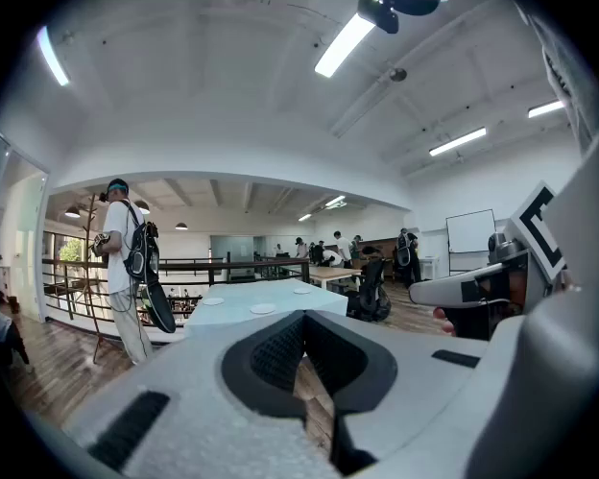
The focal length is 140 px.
dist the table at pixel x=235, y=295 to the spot at pixel x=207, y=227:
612 centimetres.
the spot at pixel x=305, y=136 minus the table at pixel x=235, y=295 depth:
121 centimetres.
camera proximity the spot at pixel x=372, y=140 vs the spot at pixel x=371, y=230:
The spot at pixel x=372, y=140.
camera depth of the spot at pixel x=207, y=227:
593 centimetres.
the spot at pixel x=432, y=214 depth estimate:
313 centimetres.
spatial distance the spot at pixel x=372, y=140 to the spot at pixel x=305, y=136:
169 centimetres.
farther target (the spot at pixel x=397, y=156, the spot at pixel x=326, y=174):
The spot at pixel x=397, y=156.
straight-line distance the spot at pixel x=432, y=214 to the spot at pixel x=371, y=230:
220 centimetres.
